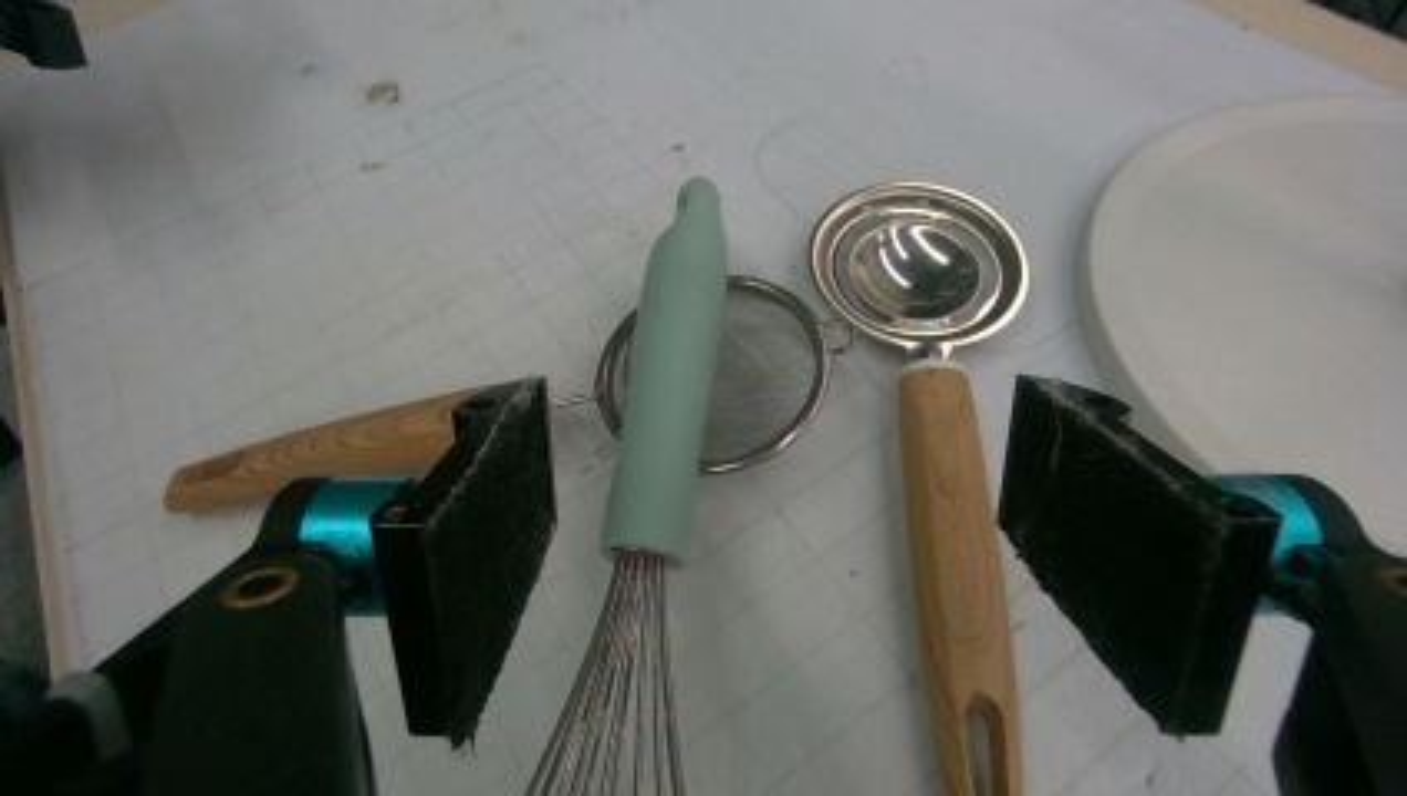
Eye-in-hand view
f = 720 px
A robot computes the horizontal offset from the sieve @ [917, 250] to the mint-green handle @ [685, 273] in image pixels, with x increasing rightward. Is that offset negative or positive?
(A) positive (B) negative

B

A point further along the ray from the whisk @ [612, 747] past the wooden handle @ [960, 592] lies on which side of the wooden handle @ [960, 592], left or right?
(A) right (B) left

A

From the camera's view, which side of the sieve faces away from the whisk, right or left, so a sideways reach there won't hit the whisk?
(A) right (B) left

A

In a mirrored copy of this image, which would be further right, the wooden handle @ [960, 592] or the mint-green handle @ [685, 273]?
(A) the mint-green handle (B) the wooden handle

A

